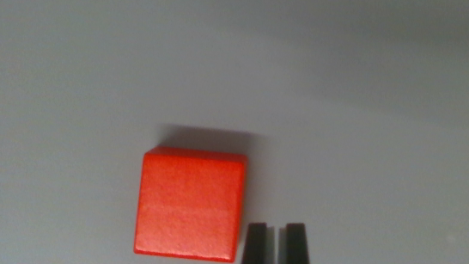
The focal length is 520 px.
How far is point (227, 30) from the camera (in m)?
0.248
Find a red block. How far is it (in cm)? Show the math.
Location: (191, 191)
Opposite edges: (139, 199), (241, 209)
Size in the image = sqrt((241 - 139)**2 + (209 - 199)**2) = 102 px
Real size ~ 4.4 cm
Depth = focal length * real size / size in the image = 520 * 4.4 / 102 = 22.4 cm
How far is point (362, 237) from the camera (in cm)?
24.7
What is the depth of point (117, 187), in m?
0.248
